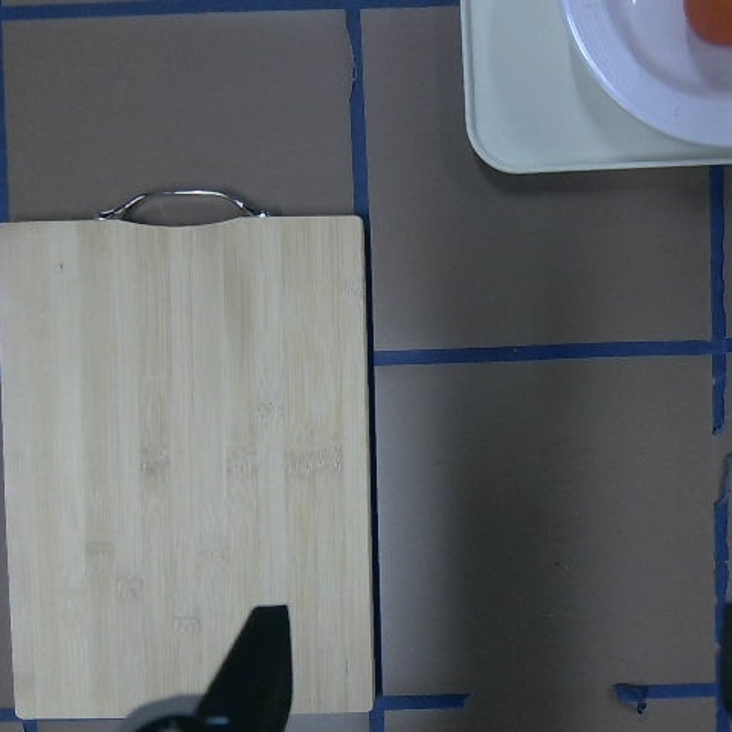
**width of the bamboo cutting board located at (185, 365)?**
9.5in

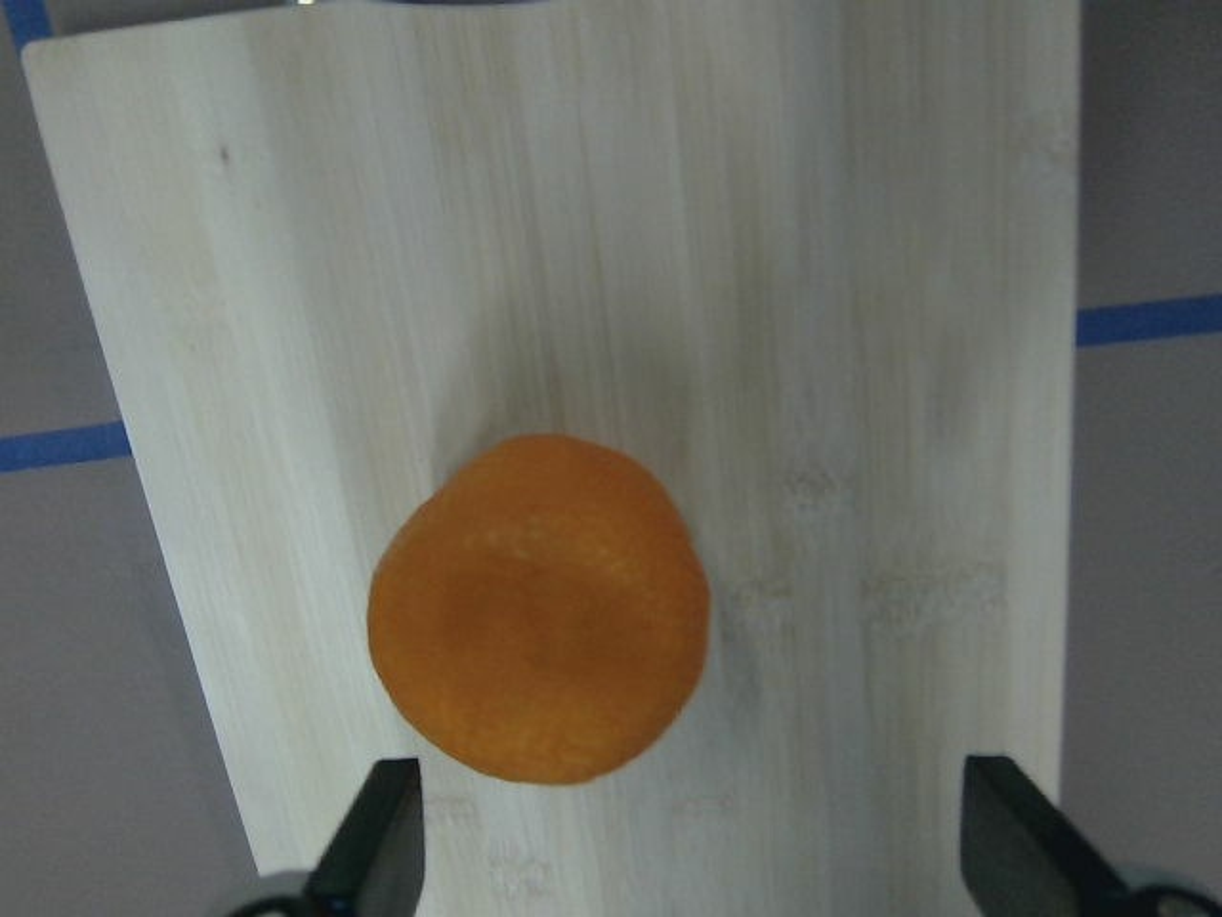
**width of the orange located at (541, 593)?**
2.8in

